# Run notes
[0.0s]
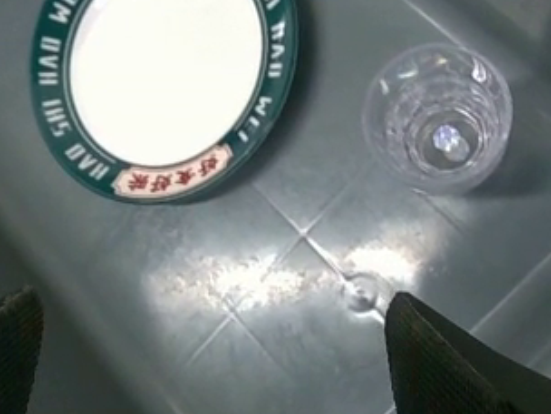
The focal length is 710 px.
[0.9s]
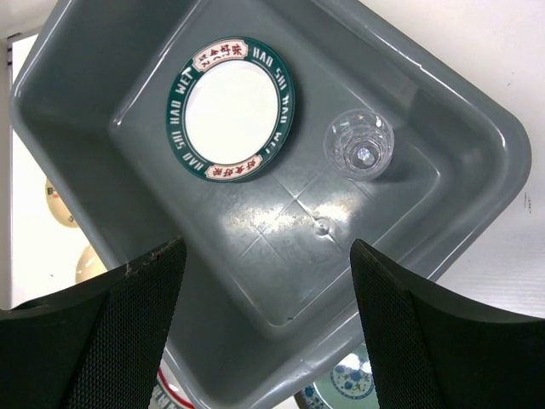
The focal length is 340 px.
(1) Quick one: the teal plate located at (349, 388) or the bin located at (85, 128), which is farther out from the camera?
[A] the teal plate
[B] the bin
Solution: B
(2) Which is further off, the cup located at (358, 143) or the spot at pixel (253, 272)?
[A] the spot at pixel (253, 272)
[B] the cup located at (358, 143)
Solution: A
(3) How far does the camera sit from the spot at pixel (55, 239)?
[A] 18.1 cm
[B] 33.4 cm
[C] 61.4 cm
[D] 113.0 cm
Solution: C
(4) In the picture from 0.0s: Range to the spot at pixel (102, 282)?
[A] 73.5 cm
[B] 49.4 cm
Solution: B
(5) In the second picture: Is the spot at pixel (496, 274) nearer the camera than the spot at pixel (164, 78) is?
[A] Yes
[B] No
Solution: A
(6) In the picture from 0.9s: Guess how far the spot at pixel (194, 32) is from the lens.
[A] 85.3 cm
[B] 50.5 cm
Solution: B
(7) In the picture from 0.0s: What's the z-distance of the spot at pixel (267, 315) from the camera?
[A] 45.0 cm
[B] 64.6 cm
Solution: A
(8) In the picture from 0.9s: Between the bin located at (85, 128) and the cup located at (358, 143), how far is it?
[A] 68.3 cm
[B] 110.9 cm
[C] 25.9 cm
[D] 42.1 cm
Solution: D
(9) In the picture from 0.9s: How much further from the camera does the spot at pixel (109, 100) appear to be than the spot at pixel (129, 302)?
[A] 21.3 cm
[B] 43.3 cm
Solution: B
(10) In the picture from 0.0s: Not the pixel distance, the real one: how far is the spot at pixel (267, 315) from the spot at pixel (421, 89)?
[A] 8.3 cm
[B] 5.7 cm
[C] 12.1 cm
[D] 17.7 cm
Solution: D
